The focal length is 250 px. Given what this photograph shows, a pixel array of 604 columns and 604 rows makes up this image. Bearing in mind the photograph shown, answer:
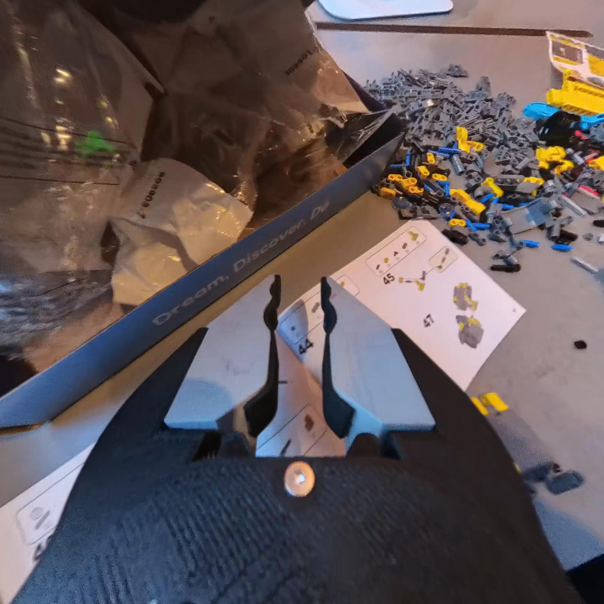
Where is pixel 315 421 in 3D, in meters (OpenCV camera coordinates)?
(0.008, 0.072, 0.154)

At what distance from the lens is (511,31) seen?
404mm

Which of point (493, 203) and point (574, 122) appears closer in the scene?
point (493, 203)

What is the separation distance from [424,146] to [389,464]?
0.321 meters

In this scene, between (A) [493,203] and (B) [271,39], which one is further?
(A) [493,203]

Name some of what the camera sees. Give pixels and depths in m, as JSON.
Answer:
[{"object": "dark cardboard box", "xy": [228, 258], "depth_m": 0.154}, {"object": "open instruction booklet", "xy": [425, 310], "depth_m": 0.206}]

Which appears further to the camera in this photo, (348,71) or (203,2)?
(348,71)

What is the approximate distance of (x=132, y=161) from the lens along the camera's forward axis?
144mm

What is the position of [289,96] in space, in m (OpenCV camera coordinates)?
(-0.008, -0.128, 0.158)

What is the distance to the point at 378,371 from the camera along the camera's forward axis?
77 mm

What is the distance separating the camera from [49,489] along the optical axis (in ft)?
0.453

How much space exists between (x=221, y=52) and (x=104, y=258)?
16.4 centimetres

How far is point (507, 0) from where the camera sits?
1.453 feet

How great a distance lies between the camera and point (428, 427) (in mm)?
63

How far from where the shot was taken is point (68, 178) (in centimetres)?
11.1

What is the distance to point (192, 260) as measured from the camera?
160 millimetres

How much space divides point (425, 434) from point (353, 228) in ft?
0.645

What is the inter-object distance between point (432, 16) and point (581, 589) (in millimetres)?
682
